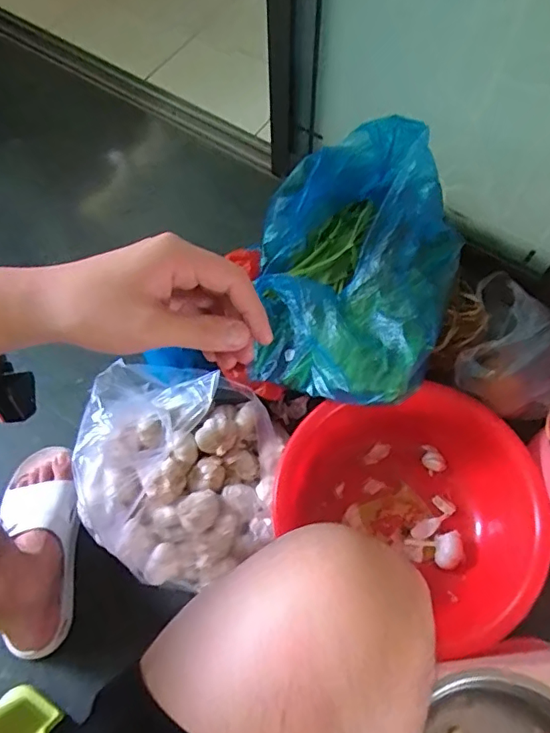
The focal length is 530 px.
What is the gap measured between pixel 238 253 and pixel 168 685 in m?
0.616

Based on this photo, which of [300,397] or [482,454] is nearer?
[482,454]

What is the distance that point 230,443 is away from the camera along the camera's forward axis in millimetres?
770

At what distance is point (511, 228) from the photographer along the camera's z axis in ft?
2.785

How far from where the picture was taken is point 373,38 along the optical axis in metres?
0.761

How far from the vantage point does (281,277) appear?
728 millimetres

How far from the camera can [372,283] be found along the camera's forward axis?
71.7 cm

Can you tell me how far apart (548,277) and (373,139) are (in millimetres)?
370

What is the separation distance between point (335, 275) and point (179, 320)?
20.87 inches

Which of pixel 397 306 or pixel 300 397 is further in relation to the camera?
pixel 300 397

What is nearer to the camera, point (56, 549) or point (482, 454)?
point (56, 549)

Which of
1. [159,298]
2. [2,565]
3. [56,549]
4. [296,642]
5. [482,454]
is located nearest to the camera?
[296,642]

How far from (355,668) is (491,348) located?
61.4 cm

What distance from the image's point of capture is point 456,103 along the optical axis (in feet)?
2.450

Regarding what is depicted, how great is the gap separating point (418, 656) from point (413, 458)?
1.799 feet

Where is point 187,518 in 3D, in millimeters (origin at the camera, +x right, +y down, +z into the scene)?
(-115, 201, 700)

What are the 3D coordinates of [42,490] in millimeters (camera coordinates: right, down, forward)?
(-334, 179, 761)

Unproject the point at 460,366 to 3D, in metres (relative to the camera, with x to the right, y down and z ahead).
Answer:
(0.282, 0.001, 0.807)

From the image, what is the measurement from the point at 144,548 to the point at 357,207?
580 millimetres

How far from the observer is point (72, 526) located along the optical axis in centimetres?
74.0

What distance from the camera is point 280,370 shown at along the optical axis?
0.739 metres

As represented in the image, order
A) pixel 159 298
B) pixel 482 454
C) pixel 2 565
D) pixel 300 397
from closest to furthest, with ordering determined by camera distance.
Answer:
pixel 159 298, pixel 2 565, pixel 482 454, pixel 300 397

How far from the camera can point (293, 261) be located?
0.829 meters
